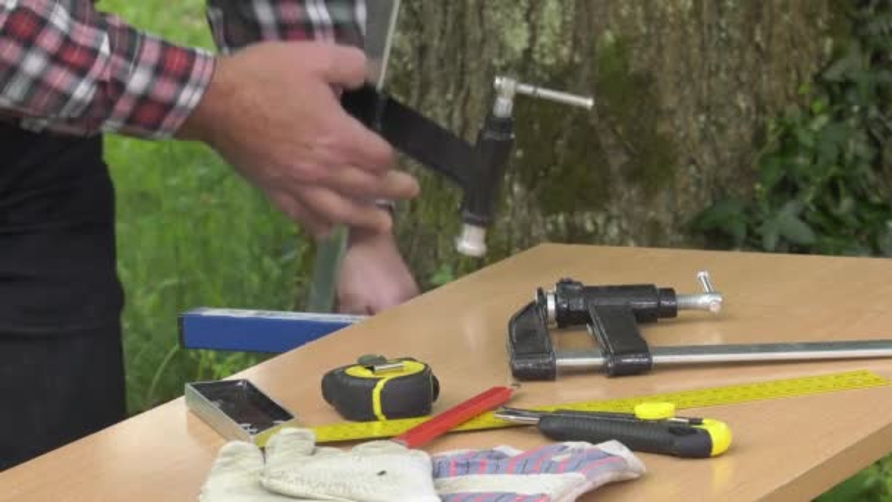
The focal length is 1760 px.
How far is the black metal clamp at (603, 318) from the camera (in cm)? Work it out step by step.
Endpoints: (508, 324), (720, 310)
Real span ≈ 30.0 cm
Span in the image = √((720 - 508)² + (324 - 310)²) = 212 px
Distance from the camera = focal length × real span / span in the image = 1760 × 30.0 / 212 = 249.1 cm
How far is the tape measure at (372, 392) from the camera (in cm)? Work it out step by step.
Endpoints: (320, 386), (439, 386)
Real span ≈ 14.5 cm
Span in the image = 439 - 320 = 119 px
Distance from the camera = focal length × real span / span in the image = 1760 × 14.5 / 119 = 214.5 cm
